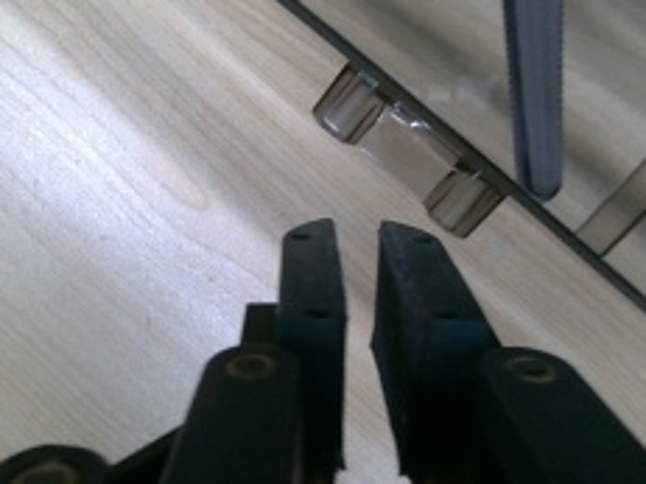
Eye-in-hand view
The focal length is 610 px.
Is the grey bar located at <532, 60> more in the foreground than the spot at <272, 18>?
yes
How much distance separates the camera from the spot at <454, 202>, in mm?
~104 mm
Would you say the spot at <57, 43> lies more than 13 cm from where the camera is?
yes
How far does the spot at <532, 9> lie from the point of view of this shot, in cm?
~10.2 cm
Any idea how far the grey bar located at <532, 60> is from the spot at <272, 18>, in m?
~0.095 m
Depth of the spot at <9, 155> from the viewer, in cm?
~18.6 cm
